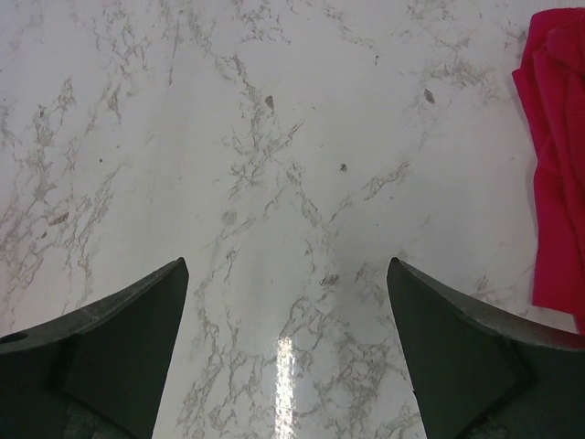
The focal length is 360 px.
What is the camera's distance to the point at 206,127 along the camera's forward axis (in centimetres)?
32.2

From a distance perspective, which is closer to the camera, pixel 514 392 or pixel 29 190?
pixel 514 392

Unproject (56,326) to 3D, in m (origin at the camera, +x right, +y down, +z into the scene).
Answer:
(-0.056, 0.025, 0.084)

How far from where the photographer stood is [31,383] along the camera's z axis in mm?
61

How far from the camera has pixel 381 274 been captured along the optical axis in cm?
23.1

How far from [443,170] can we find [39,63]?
506 millimetres

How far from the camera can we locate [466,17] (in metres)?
0.267

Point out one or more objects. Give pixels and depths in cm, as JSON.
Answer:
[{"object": "red t-shirt", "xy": [553, 183], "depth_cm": 19.7}]

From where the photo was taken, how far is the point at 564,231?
18.9 cm

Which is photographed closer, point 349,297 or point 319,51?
point 349,297

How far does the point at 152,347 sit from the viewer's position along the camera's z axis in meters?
0.113

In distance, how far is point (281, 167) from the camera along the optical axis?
281 millimetres

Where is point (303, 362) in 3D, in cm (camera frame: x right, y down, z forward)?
(0.8, 9.2, 23.1)

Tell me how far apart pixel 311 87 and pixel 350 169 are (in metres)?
0.086

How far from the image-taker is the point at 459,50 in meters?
0.261

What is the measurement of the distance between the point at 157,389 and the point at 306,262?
146mm

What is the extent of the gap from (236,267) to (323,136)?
12.0 centimetres

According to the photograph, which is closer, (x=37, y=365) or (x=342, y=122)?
(x=37, y=365)
